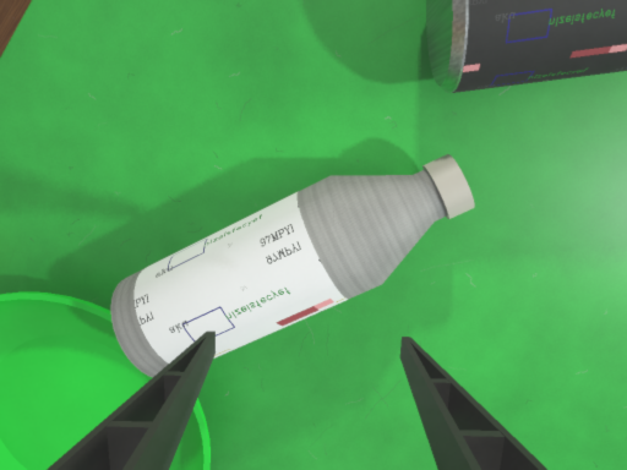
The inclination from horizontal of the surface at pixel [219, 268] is 33°.
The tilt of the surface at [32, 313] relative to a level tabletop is 24°.
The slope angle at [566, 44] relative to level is 40°.
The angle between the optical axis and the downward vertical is 15°.
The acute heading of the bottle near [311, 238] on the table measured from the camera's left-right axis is 27°.
